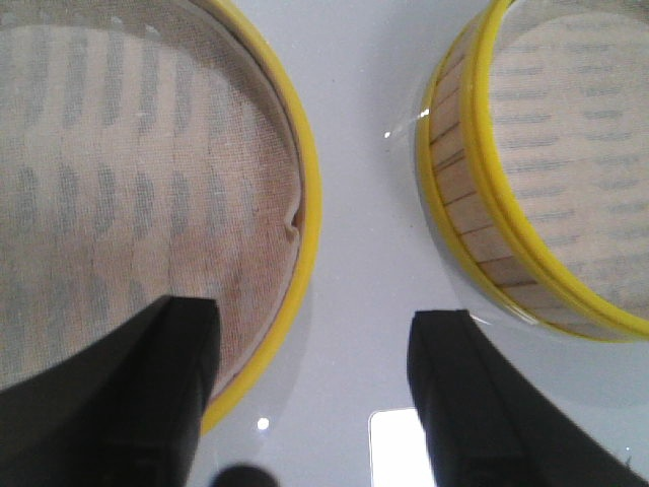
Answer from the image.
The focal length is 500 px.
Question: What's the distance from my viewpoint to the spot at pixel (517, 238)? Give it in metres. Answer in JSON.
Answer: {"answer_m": 0.231}

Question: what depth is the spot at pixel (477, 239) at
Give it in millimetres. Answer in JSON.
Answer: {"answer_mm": 261}

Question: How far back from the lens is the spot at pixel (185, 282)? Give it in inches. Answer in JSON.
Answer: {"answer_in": 9.3}

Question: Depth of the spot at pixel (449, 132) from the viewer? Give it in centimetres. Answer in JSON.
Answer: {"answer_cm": 26.1}

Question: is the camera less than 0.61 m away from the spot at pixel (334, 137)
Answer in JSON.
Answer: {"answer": true}

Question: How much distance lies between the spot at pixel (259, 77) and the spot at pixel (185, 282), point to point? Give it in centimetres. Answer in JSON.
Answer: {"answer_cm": 10.2}

